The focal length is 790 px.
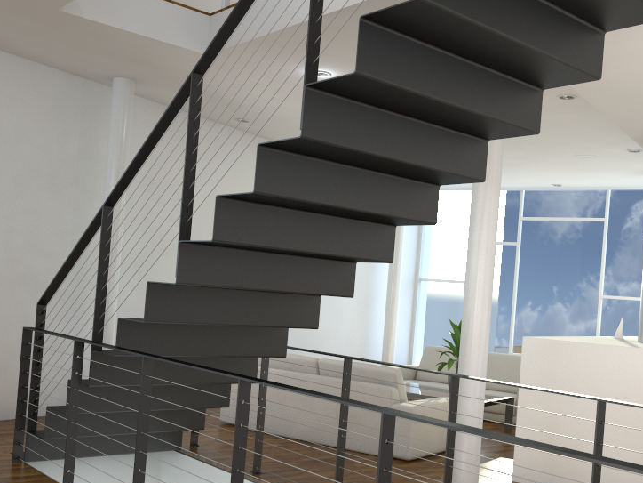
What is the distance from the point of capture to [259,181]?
274 centimetres

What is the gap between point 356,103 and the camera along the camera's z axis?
2694 mm

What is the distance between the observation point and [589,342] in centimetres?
431

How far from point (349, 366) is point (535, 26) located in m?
1.88

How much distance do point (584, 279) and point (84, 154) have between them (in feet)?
18.4

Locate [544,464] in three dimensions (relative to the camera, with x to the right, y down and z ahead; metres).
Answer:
(1.27, 1.27, 4.36)

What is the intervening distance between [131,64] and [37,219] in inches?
48.7

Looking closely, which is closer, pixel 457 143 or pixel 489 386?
pixel 457 143

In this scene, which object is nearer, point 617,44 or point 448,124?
point 448,124

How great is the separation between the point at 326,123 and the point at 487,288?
5.59 ft

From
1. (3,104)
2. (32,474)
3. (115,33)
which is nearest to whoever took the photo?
(32,474)

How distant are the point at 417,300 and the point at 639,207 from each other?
2882 mm

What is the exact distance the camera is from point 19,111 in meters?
5.39

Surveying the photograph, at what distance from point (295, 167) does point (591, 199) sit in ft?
22.1

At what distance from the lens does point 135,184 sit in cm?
620

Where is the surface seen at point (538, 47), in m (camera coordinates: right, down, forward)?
(0.69, -0.62, 2.53)

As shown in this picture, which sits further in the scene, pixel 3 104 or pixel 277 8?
pixel 3 104

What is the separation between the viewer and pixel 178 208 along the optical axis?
6571 millimetres

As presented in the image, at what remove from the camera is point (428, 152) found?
9.56 ft

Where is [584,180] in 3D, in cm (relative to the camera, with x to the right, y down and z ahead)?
(276, -64, 817)

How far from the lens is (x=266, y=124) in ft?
22.4

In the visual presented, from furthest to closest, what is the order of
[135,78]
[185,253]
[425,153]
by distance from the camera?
[135,78]
[185,253]
[425,153]

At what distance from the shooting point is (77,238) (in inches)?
227
